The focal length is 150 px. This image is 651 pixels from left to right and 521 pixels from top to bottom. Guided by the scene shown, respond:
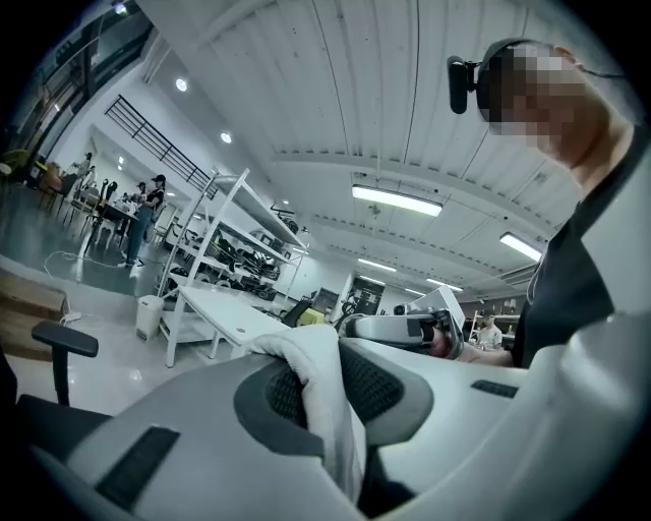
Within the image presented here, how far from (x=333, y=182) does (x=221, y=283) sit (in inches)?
91.91

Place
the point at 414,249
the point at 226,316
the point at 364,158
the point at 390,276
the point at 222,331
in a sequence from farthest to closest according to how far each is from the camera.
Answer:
the point at 390,276 > the point at 414,249 > the point at 364,158 > the point at 226,316 > the point at 222,331

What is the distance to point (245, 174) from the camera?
1.236 metres

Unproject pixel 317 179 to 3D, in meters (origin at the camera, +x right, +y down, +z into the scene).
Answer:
(-0.119, -1.329, 2.225)

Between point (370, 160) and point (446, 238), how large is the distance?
1872 mm

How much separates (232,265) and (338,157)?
169.6 cm

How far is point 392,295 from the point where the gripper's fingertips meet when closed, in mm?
4847

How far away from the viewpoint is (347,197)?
2.406 metres

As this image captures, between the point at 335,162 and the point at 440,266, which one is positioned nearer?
the point at 335,162

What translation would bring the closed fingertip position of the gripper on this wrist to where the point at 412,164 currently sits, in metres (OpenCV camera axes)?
(0.917, -1.128, 1.243)

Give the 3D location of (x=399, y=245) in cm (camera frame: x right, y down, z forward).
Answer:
(146.2, -38.3, 289.3)

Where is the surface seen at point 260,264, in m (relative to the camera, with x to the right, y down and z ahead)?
(-0.873, -0.013, 2.003)

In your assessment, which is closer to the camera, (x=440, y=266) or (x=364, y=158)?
(x=364, y=158)

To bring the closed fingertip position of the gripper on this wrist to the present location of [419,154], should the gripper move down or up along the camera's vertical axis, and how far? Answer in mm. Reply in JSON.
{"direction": "up", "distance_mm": 1154}

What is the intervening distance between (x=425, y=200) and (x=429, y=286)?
3374 mm

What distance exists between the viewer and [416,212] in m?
2.018

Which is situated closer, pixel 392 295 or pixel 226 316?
pixel 226 316

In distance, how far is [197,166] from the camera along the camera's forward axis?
4.386 metres

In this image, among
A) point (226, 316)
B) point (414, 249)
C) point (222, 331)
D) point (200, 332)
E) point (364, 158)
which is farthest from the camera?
point (414, 249)

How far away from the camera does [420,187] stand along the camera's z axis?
157.5cm

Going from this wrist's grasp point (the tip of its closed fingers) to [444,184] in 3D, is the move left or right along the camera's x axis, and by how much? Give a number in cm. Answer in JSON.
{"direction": "right", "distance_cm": 118.8}

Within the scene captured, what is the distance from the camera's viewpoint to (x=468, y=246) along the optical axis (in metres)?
2.119

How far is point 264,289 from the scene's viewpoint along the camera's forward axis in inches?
98.07

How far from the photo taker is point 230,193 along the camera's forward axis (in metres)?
1.185

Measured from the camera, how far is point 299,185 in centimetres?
252.7

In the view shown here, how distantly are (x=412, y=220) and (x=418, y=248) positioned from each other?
0.795m

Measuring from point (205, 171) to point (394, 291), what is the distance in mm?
8348
